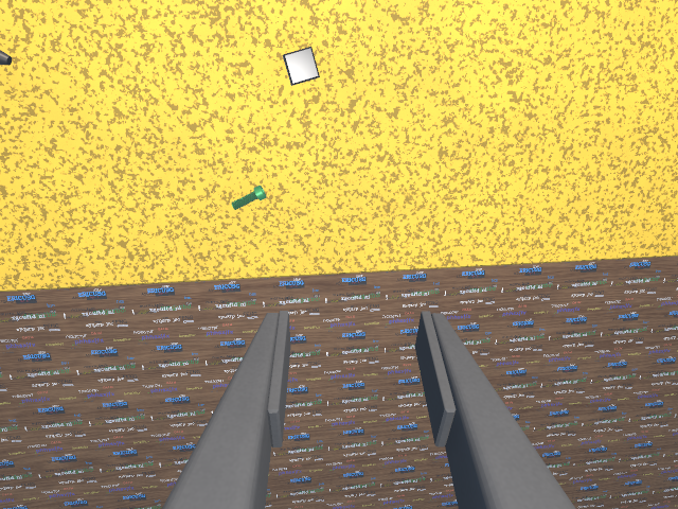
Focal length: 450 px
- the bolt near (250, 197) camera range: 39.2 cm.
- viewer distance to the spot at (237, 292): 141.1 cm.
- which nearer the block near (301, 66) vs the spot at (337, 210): The block near (301, 66).
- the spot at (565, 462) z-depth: 181.9 cm.
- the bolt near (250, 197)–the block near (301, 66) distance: 11.5 cm.
